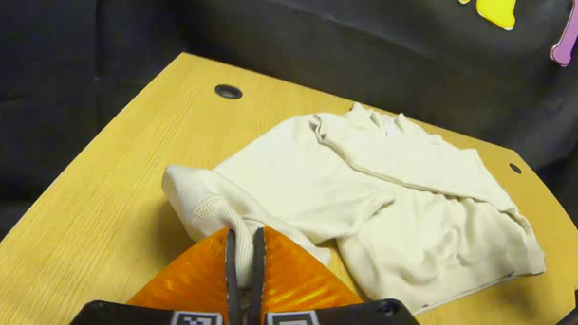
the table located at (101, 204) distance from viewpoint = 24cm.
the point at (241, 29) camera depth = 57cm.
camera range to the point at (214, 117) = 42cm.
the point at (83, 16)-the point at (454, 214) closer to camera = The point at (454, 214).
